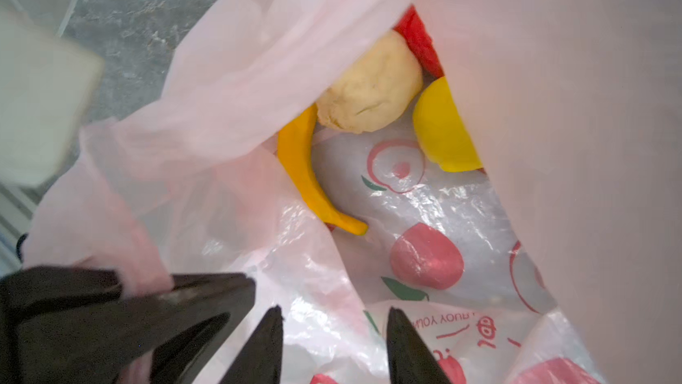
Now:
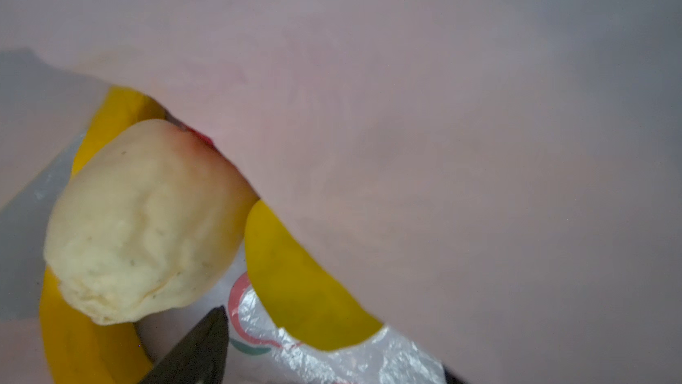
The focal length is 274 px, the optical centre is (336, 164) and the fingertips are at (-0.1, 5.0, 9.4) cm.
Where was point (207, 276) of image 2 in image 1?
[397, 111]
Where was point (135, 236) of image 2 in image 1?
[379, 74]
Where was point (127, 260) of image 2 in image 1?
[372, 84]
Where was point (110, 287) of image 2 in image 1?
[354, 97]
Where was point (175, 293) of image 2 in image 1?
[380, 113]
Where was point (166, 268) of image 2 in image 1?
[383, 97]
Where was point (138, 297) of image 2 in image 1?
[362, 109]
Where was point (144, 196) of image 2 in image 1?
[387, 56]
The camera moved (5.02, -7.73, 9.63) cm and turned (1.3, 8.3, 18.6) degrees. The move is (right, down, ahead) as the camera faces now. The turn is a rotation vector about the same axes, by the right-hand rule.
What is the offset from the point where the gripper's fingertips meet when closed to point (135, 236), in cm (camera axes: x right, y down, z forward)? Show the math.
Match in image 1: (379, 74)
Lens distortion: small
With the camera's turn undone = (379, 74) rotated by (-1.3, -8.3, -18.6) degrees = (310, 79)
Parallax in x = 310 - 135 = 175 px
Pixels from centre = 310 - 336 = -26 px
Depth = (focal length * move right - pixels from centre * move ahead) / parallax = (274 * 5.02 - (-26) * 9.63) / 175 = (1375.48 - (-250.38)) / 175 = 1625.86 / 175 = 9.3 cm
Right of the camera = (x - centre x) * depth / focal length = (135 - 336) * 9.3 / 274 = -6.8 cm
Down from the camera = (y - centre y) * depth / focal length = (236 - 164) * 9.3 / 274 = 2.4 cm
Offset = (right, down, depth) - fingertips = (-6.8, 2.4, 9.3) - (-0.1, 5.0, 9.4) = (-6.7, -2.6, -0.1) cm
Between the fingers? no
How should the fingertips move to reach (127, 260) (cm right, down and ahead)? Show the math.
Match in image 1: (372, 84)
Lens distortion: small
With the camera's turn undone = (372, 84) rotated by (-1.3, -8.3, -18.6) degrees = (307, 90)
Parallax in x = 307 - 127 = 180 px
Pixels from centre = 307 - 336 = -29 px
Depth = (focal length * move right - pixels from centre * move ahead) / parallax = (274 * 5.02 - (-29) * 9.63) / 180 = (1375.48 - (-279.27)) / 180 = 1654.75 / 180 = 9.2 cm
Right of the camera: about -7.1 cm
Down from the camera: about 3.0 cm
Offset = (right, down, depth) - fingertips = (-7.1, 3.0, 9.2) - (-0.1, 5.0, 9.4) = (-7.0, -2.0, -0.2) cm
Between the fingers? no
